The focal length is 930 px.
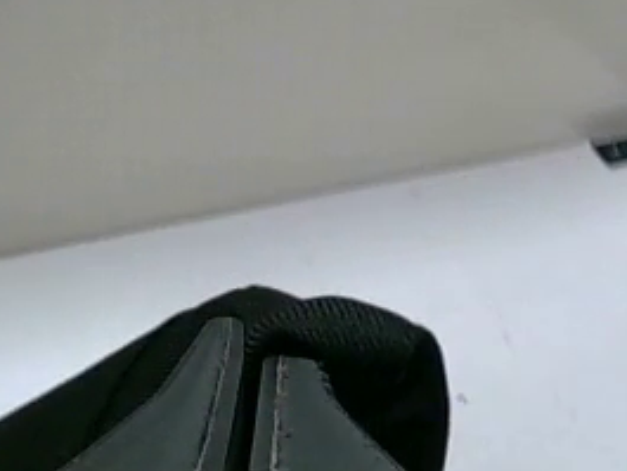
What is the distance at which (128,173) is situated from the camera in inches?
26.96

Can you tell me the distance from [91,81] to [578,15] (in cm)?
40.7

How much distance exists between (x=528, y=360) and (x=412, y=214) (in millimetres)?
162

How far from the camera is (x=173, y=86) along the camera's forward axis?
639mm

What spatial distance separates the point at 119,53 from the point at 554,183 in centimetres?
44.3

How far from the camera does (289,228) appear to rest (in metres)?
0.76

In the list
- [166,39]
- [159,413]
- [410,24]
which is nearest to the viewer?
[159,413]

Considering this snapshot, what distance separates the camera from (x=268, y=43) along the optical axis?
25.43 inches

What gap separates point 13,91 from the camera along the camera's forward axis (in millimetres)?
584

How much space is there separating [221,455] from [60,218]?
0.63 metres

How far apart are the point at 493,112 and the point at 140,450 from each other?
2.502ft

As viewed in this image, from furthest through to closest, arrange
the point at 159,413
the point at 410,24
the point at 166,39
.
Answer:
the point at 410,24, the point at 166,39, the point at 159,413

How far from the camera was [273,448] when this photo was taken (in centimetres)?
9.1

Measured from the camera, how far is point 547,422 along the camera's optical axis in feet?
2.25

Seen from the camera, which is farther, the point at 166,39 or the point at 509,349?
the point at 509,349

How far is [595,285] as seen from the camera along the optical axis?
786mm

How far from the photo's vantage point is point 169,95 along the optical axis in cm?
64.4

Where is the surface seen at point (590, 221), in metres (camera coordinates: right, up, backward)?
(0.248, 0.013, -0.839)

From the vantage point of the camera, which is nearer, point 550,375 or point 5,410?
point 5,410

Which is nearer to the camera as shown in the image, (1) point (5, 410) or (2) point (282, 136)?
(1) point (5, 410)

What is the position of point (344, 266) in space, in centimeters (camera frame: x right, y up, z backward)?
(2.4, -2.5, -74.4)

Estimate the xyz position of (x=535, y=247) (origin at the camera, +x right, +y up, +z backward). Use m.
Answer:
(0.190, -0.010, -0.802)

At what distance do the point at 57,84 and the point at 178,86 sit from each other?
8.5 cm
